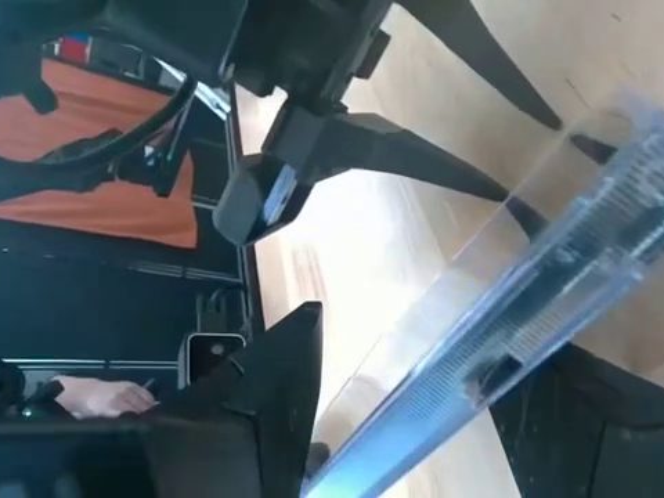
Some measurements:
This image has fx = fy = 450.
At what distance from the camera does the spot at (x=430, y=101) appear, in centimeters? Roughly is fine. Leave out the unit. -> 22
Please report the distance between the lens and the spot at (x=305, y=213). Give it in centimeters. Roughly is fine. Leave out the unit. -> 32
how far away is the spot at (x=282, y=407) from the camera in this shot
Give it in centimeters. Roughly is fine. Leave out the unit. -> 7
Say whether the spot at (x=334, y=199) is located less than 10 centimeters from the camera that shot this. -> No.
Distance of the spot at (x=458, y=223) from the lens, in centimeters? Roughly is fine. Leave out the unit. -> 19
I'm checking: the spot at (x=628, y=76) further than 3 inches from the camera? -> Yes.
